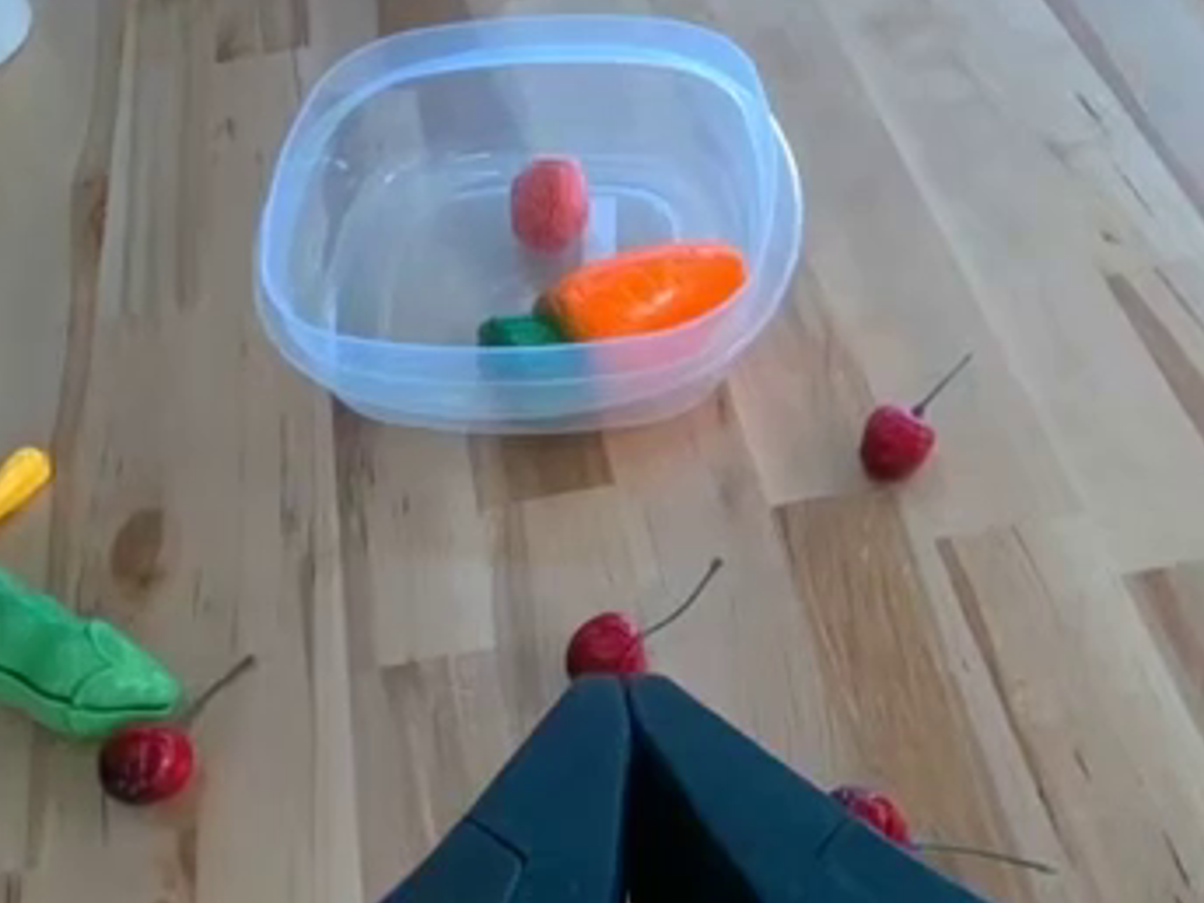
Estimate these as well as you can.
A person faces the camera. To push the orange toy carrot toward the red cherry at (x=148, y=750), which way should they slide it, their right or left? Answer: right
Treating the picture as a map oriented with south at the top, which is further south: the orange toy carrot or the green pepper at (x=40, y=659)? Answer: the orange toy carrot
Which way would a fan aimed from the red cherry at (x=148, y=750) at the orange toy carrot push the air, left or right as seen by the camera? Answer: right
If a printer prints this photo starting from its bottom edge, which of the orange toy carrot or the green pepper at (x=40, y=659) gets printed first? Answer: the green pepper
